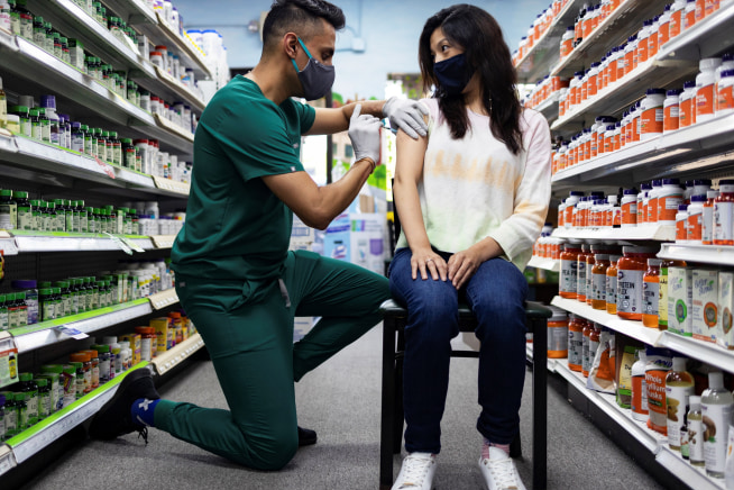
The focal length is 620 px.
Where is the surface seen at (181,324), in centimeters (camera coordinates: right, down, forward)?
(-119, 51, 395)

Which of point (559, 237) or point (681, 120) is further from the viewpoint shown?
point (559, 237)

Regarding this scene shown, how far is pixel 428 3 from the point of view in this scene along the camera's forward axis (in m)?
7.76

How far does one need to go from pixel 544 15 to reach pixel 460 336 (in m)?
2.75

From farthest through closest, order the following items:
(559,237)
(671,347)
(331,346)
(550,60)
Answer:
(550,60) > (559,237) > (331,346) > (671,347)

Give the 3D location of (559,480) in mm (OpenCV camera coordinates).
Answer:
(636, 778, 2096)

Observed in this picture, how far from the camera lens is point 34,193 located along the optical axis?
2.95m

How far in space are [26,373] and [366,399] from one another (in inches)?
63.5

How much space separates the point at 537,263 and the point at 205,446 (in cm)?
260

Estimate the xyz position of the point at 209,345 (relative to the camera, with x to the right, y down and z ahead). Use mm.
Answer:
(-548, 349, 2151)

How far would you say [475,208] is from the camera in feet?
6.85

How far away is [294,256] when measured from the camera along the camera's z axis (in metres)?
2.46

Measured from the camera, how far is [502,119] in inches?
86.3

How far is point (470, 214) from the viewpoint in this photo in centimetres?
209

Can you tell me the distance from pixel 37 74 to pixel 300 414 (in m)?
1.83

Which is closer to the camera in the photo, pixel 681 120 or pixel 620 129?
pixel 681 120

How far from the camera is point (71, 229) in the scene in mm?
2522

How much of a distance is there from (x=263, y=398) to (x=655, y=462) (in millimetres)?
1324

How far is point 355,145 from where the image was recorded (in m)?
2.24

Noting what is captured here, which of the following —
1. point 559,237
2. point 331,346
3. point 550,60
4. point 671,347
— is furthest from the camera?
point 550,60

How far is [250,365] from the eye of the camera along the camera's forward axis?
6.83 ft

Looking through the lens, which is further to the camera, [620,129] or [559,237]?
[559,237]

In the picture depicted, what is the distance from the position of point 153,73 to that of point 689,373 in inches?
114
